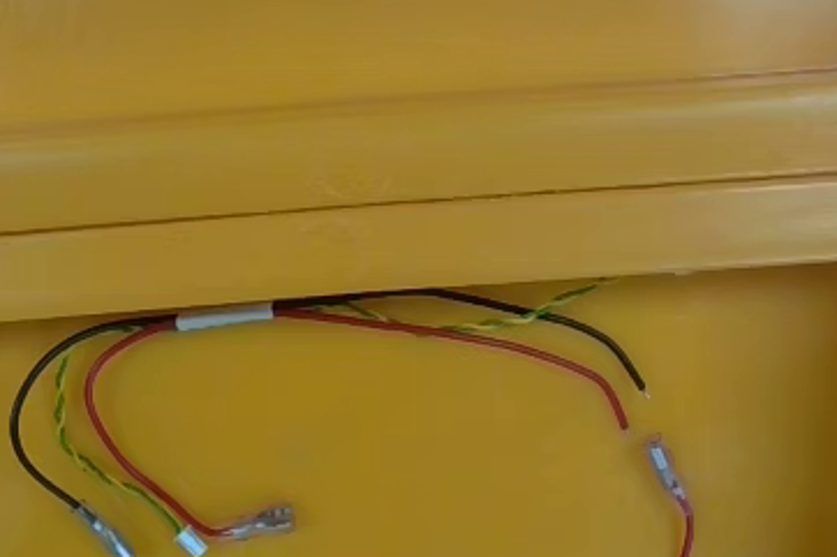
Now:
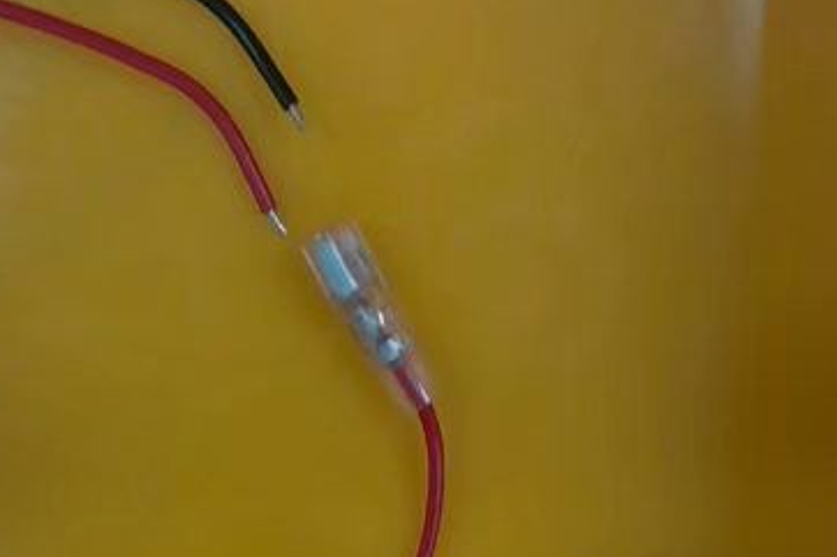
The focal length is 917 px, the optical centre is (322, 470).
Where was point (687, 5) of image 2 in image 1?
[810, 346]
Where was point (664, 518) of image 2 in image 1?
[786, 554]
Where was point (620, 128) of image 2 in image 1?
[779, 394]
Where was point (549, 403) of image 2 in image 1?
[739, 507]
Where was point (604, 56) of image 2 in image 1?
[775, 367]
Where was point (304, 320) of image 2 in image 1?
[636, 474]
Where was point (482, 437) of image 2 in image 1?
[709, 522]
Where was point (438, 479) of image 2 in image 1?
[690, 541]
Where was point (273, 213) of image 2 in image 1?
[627, 430]
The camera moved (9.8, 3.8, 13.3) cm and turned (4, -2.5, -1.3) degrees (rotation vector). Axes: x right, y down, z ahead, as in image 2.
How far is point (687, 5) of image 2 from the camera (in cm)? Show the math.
In image 1: (810, 346)
Lens distortion: small
With the camera's turn undone = (810, 346) rotated by (-4, 2.5, 1.3) degrees = (861, 420)
Disparity in y = 420 - 5 = 415 px
Pixels from centre = 420 - 470 = -50 px
Depth = (focal length · move down - pixels from centre · move ahead) / disparity = (917 · 3.8 - (-50) · 13.3) / 415 = (3484.6 - (-665)) / 415 = 4149.6 / 415 = 10.0 cm
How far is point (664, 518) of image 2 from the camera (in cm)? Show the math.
In image 1: (786, 554)
Lens distortion: small
With the camera's turn undone = (786, 554) rotated by (-4, 2.5, 1.3) degrees = (839, 633)
Disparity in x = 839 - 664 = 175 px
Pixels from centre = 839 - 322 = 517 px
Depth = (focal length · move right - pixels from centre · move ahead) / disparity = (917 · 9.8 - 517 · 13.3) / 175 = (8986.6 - 6876.1) / 175 = 2110.5 / 175 = 12.1 cm
